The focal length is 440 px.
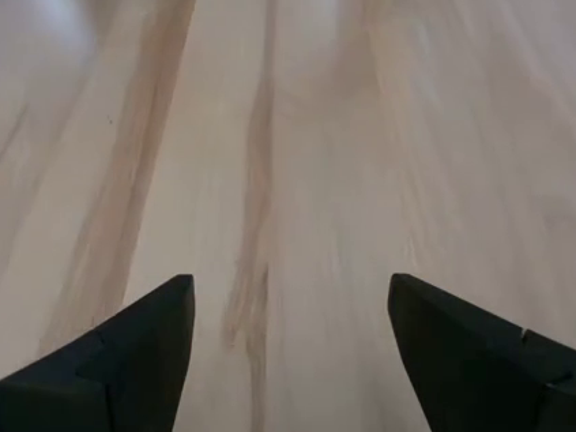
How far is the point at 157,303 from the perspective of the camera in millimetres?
84

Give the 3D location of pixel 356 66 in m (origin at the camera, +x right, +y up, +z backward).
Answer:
(0.031, 0.070, -0.207)

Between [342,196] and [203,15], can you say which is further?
[203,15]

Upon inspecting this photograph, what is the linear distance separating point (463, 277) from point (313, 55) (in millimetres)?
127

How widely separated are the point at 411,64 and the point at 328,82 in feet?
0.130

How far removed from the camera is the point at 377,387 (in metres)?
0.123

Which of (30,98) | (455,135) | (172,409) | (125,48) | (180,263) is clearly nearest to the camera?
(172,409)

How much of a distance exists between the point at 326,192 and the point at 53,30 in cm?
19.2

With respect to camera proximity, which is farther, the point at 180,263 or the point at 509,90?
the point at 509,90

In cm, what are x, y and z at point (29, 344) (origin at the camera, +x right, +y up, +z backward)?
(-8.1, -4.0, -13.0)

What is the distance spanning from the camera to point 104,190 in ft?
0.547

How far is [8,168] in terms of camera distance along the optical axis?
17.5cm

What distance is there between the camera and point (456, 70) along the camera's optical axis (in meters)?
0.203

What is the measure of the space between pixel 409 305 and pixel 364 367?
3.8 cm

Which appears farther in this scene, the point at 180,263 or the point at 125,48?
the point at 125,48

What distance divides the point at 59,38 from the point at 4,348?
7.00 inches

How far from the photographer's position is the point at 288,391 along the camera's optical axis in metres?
0.122

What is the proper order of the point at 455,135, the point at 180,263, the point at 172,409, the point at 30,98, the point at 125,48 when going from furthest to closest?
the point at 125,48 → the point at 30,98 → the point at 455,135 → the point at 180,263 → the point at 172,409

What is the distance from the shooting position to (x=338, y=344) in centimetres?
13.0

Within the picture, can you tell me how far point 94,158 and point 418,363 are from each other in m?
0.146

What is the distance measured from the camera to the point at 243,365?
126 millimetres

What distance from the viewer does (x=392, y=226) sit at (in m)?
0.154

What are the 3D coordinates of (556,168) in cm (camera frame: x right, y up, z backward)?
(9.7, 1.7, -16.8)
